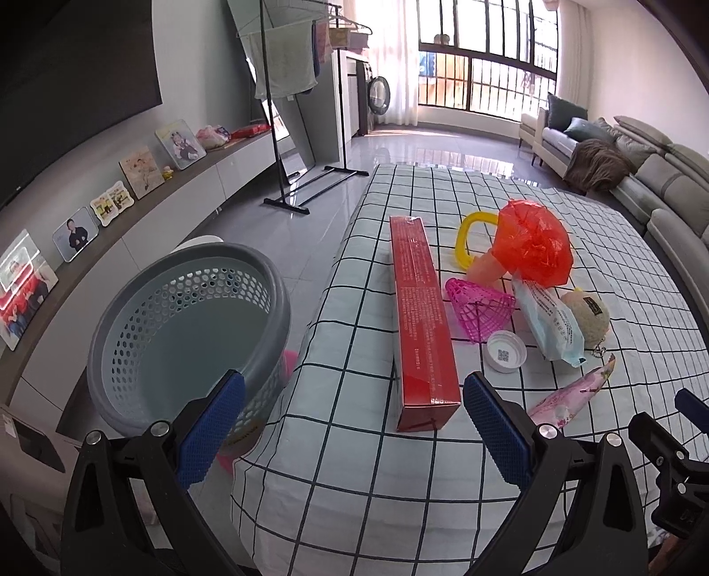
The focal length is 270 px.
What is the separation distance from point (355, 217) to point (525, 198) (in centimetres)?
35.4

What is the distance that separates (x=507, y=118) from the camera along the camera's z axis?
2.54m

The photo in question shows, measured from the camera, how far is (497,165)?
6.401 ft

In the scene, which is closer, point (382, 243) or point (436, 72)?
point (382, 243)

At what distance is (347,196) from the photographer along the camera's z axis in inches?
56.01

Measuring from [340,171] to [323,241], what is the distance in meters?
0.83

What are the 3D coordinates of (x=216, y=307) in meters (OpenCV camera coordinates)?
(-0.210, 0.017, 0.374)

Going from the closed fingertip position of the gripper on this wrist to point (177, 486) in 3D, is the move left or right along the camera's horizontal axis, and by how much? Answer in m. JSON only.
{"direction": "left", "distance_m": 0.042}

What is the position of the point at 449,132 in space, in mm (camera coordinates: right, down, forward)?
(1149, -1980, 2717)

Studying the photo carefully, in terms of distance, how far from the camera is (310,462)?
16.2 cm

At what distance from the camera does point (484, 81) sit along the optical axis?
7.586 feet

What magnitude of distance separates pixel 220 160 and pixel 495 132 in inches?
126.01

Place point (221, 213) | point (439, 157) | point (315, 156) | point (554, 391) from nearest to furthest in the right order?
point (554, 391)
point (221, 213)
point (315, 156)
point (439, 157)

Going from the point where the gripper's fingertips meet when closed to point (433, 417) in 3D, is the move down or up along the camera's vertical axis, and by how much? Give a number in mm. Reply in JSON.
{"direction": "down", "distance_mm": 42}

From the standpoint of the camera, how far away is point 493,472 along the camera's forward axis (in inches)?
5.74

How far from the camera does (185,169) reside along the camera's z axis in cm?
90.8

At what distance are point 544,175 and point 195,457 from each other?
2.71 metres

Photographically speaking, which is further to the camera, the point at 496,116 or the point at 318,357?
the point at 496,116

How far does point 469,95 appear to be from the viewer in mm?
2501

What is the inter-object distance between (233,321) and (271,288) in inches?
6.41

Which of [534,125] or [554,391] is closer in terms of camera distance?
[554,391]

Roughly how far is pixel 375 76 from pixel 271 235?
2.50m

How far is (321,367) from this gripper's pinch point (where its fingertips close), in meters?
0.09

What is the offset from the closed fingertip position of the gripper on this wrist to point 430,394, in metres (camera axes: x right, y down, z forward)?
(0.044, 0.022, 0.016)

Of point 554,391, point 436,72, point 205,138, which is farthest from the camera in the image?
point 436,72

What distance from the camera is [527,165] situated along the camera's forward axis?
2.02 meters

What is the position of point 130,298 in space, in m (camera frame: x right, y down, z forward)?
(-0.309, 0.004, 0.279)
